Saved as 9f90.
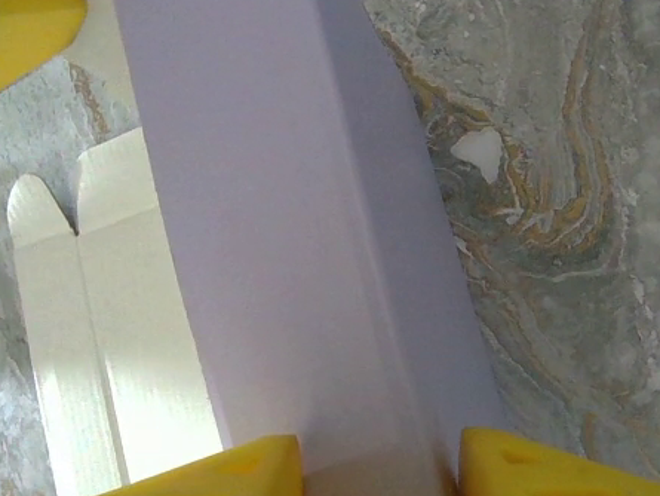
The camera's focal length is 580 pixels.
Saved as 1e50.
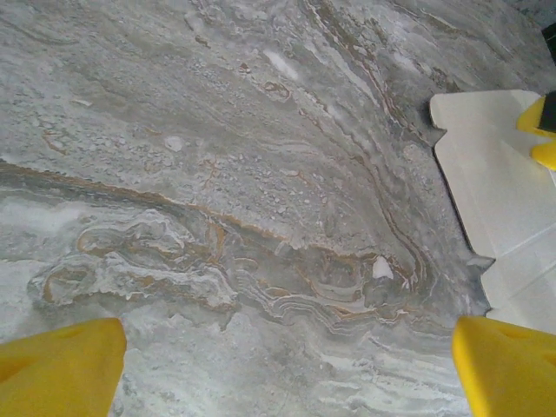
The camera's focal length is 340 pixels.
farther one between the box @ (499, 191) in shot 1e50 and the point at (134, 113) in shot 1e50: the box @ (499, 191) in shot 1e50
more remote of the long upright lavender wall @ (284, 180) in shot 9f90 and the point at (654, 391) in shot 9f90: the point at (654, 391) in shot 9f90
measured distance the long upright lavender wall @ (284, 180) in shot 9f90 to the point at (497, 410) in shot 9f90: 0.129 meters
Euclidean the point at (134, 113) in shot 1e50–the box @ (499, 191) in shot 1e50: 0.378 meters
